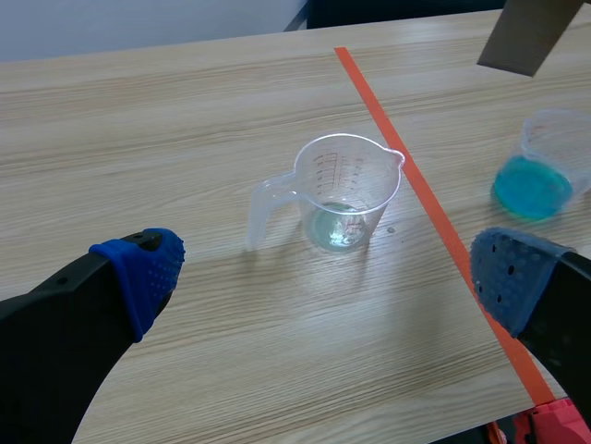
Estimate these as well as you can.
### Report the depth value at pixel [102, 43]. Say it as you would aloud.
Eighty centimetres

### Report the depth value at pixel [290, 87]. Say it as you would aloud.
Fifty-two centimetres

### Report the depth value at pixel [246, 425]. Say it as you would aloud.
Twenty-nine centimetres

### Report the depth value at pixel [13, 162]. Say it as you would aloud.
Forty-three centimetres

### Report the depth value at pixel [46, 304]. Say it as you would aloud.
Seven centimetres

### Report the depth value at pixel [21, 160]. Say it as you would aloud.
Forty-three centimetres

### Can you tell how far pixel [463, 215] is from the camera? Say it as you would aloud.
Forty centimetres

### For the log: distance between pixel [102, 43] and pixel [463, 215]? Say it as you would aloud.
Eighty-four centimetres

